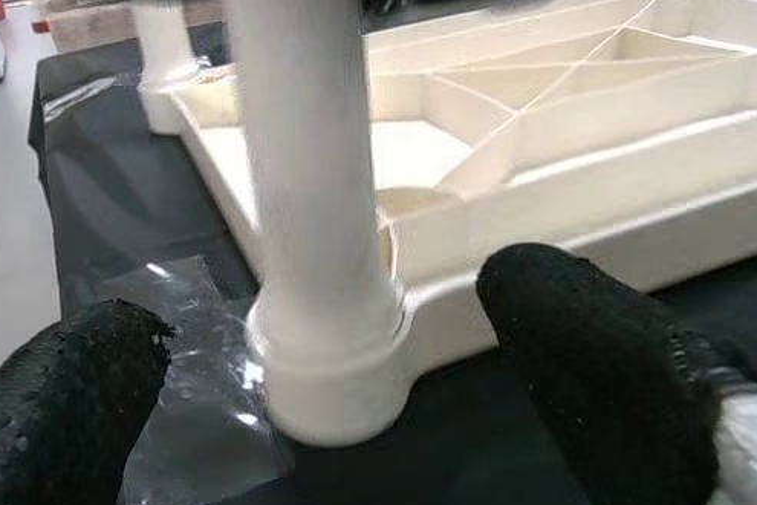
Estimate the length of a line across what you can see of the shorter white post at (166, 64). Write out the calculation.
True span ≈ 3.9 cm
Edge pixels: (144, 66), (197, 62)
Span in pixels = √((197 − 144)² + (66 − 62)²) = 53 px
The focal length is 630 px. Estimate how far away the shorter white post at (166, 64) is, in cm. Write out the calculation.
Distance from the camera = focal length × true span ÷ span in pixels = 630 × 3.9 ÷ 53 = 46.4 cm
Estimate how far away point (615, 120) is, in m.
0.325
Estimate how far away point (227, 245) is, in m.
0.334
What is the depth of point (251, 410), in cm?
22.8
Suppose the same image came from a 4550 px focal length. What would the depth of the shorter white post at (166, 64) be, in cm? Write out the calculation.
Distance from the camera = focal length × true span ÷ span in pixels = 4550 × 3.9 ÷ 53 = 334.8 cm
